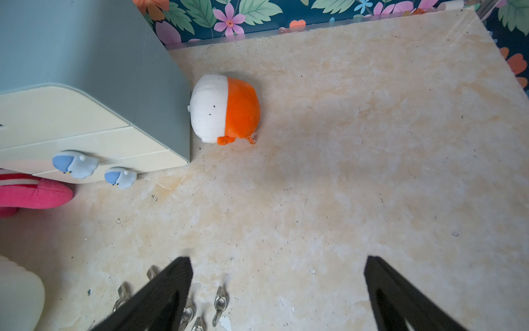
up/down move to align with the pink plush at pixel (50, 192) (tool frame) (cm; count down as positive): 5.4
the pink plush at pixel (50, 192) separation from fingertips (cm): 32.8
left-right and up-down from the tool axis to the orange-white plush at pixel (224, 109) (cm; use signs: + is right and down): [-5.8, -4.0]
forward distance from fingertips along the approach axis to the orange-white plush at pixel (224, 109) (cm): 17.3
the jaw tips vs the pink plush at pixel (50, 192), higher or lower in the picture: lower
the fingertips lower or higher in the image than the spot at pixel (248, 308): higher
